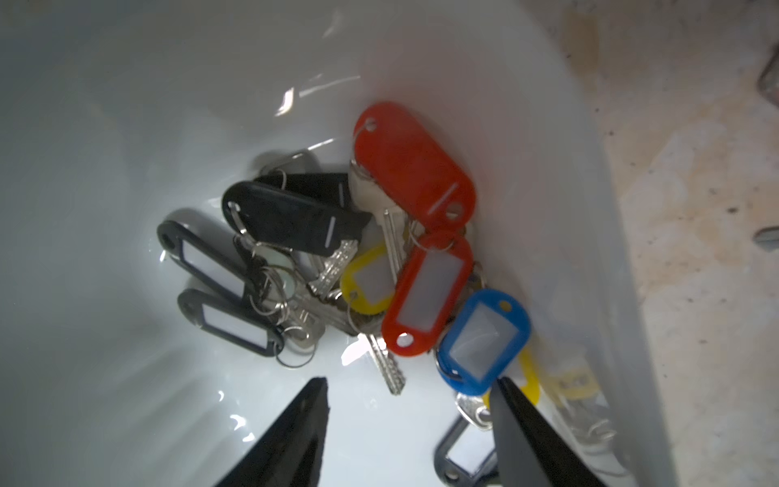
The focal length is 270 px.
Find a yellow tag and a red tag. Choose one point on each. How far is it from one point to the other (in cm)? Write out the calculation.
Yellow tag: pixel (366, 279), depth ≈ 10.0 cm
Red tag: pixel (418, 175), depth ≈ 8.8 cm
Difference across the image ≈ 3.8 cm
Depth difference = 10.0 − 8.8 = 1.2 cm
Distance = √(difference across the image² + depth difference²) = √(3.8² + 1.2²) = 4.0 cm
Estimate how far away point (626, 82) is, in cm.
9.1
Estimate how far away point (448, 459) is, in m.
0.125
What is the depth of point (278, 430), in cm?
6.8
